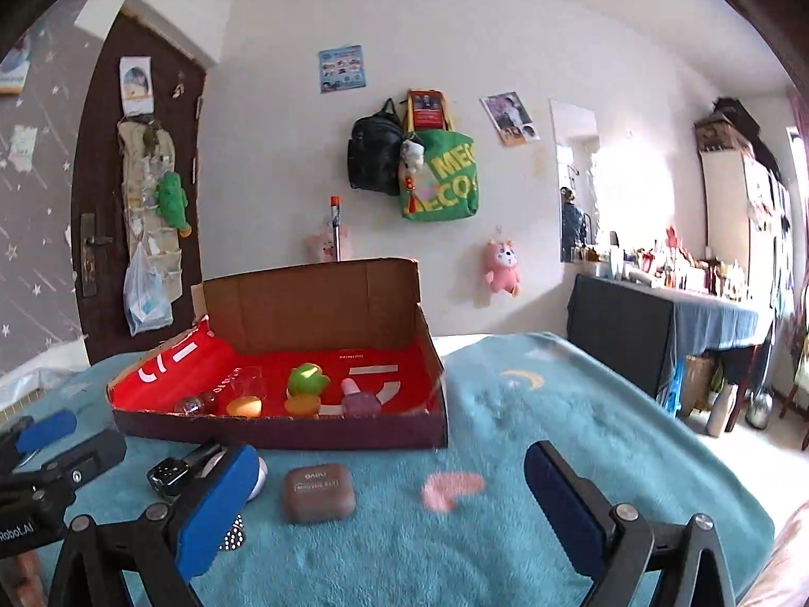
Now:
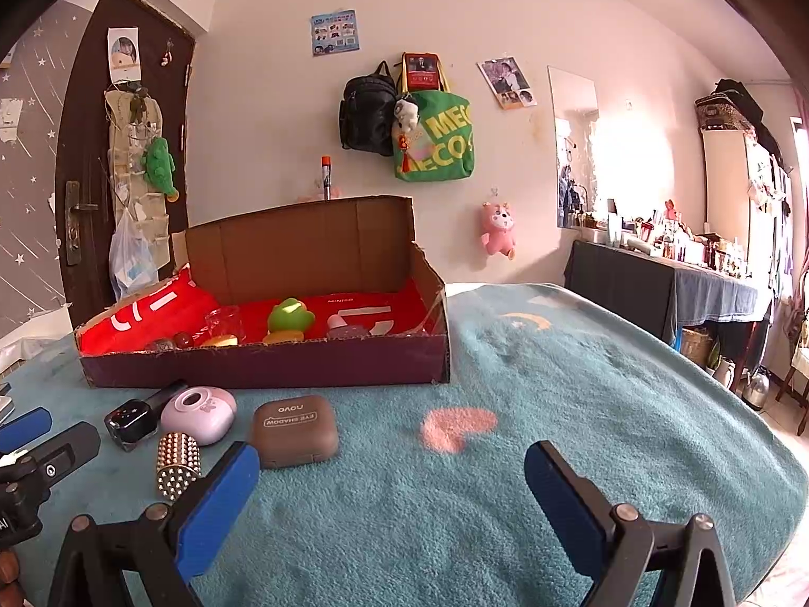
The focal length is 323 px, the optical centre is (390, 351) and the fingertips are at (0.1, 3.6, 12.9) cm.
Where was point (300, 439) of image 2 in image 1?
[325, 501]
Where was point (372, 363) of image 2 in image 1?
[382, 434]
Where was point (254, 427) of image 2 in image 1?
[286, 491]
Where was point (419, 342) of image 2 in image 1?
[422, 418]
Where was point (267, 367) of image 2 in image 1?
[292, 436]
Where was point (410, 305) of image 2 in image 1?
[415, 367]
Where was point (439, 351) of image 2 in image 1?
[439, 424]
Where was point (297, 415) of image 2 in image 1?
[321, 481]
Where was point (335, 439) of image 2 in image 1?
[352, 501]
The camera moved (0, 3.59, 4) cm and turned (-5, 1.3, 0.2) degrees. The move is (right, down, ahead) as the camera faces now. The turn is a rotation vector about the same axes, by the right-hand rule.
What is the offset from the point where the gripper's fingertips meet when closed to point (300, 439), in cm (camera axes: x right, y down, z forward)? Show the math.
Same point in image 1: (325, 501)
Lens distortion: too large to triangulate
Depth ≈ 15.5 cm
Right of the camera ≈ -4.5 cm
Down from the camera ≈ 4.4 cm
From the fingertips = (right, down, depth) - fingertips = (-4.5, 4.4, 15.5) - (0.1, 3.6, 12.9) = (-4.6, 0.8, 2.6) cm
Between the fingers? no
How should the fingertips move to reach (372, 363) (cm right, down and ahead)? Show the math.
Same point in image 1: (382, 434)
Lens distortion: small
With the camera's turn undone = (382, 434) rotated by (5, -1.3, -0.2) degrees = (375, 405)
Parallax in y = 405 - 363 = 42 px
Pixels from centre = 405 - 351 = 54 px
Depth = (focal length × move down - pixels from centre × move ahead) / parallax = (323 × 3.59 - 54 × 4) / 42 = (1159.57 - 216) / 42 = 943.57 / 42 = 22.5 cm
Right of the camera = (x - centre x) × depth / focal length = (372 - 390) × 22.5 / 323 = -1.3 cm
Down from the camera = (y - centre y) × depth / focal length = (363 - 351) × 22.5 / 323 = 0.8 cm
From the fingertips = (right, down, depth) - fingertips = (-1.3, 0.8, 22.5) - (0.1, 3.6, 12.9) = (-1.4, -2.8, 9.6) cm
Between the fingers? no
